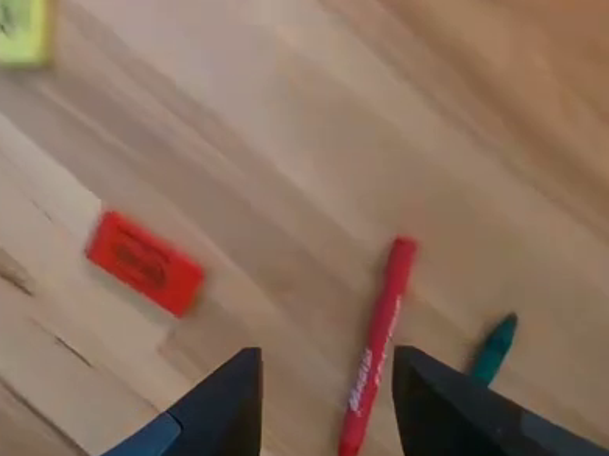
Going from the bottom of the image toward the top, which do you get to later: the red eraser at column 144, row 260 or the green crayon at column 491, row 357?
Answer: The red eraser.
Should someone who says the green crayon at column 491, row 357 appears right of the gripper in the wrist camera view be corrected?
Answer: No.
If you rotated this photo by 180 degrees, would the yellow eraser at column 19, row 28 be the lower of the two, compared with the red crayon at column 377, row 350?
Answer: Yes.
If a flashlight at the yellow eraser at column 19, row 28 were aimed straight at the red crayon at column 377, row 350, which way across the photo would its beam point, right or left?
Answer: Right.
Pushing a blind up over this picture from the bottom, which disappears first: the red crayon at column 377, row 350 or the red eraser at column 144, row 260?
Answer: The red crayon.
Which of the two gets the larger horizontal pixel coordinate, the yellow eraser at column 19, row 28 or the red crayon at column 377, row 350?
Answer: The red crayon.
